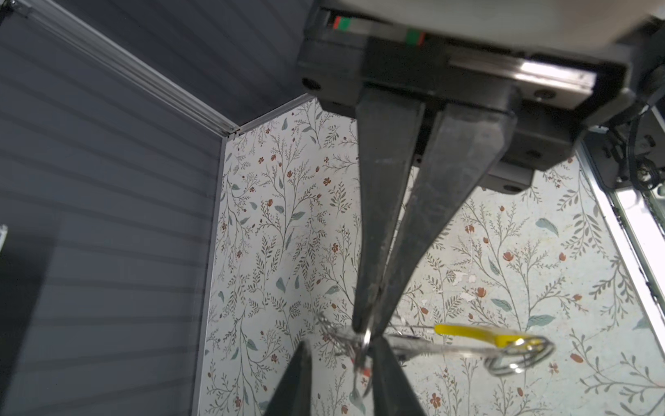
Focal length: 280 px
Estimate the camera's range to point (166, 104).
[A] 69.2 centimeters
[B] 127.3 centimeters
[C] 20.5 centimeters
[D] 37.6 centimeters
A
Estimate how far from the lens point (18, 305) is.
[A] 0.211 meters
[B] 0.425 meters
B
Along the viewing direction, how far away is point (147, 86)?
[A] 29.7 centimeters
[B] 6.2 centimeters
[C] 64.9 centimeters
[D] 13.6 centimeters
C
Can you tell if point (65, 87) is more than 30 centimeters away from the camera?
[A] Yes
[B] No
A
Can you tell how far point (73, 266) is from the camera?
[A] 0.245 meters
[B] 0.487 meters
B
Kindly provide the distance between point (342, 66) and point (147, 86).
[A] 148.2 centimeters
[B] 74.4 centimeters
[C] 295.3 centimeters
B
